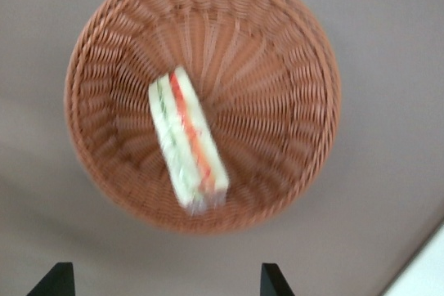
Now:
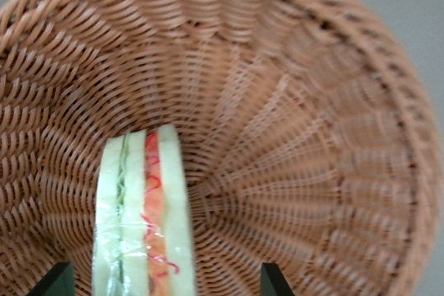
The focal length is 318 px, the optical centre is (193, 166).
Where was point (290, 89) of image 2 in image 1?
[242, 28]
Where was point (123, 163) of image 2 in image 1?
[160, 94]
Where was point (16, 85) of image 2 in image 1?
[95, 68]
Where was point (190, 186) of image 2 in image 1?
[201, 100]
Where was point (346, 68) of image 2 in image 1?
[264, 7]
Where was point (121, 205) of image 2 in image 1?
[165, 113]
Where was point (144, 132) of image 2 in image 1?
[167, 75]
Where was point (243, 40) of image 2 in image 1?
[207, 7]
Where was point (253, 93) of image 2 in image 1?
[221, 36]
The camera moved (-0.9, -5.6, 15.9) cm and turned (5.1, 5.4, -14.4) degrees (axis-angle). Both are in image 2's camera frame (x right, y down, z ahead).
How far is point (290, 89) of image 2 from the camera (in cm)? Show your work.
Same point in image 1: (242, 28)
Lens distortion: small
With the camera's turn undone = (242, 28) rotated by (-5.1, -5.4, 14.4) degrees = (239, 74)
Parallax in x = 239 - 290 = -51 px
Pixels from centre = 239 - 193 = 46 px
Depth = (focal length × move right - pixels from centre × move ahead) / parallax = (318 × (-0.9) - 46 × 15.9) / (-51) = (-286.2 - 731.4) / (-51) = -1017.6 / (-51) = 20.0 cm
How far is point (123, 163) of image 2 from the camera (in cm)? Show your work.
Same point in image 1: (160, 94)
Lens distortion: small
With the camera's turn undone = (160, 94) rotated by (-5.1, -5.4, 14.4) degrees = (146, 113)
Parallax in y = 113 - 163 = -50 px
Pixels from centre = 113 - 166 = -53 px
Depth = (focal length × move down - pixels from centre × move ahead) / parallax = (318 × (-5.6) - (-53) × 15.9) / (-50) = (-1780.8 - (-842.7)) / (-50) = -938.1 / (-50) = 18.8 cm
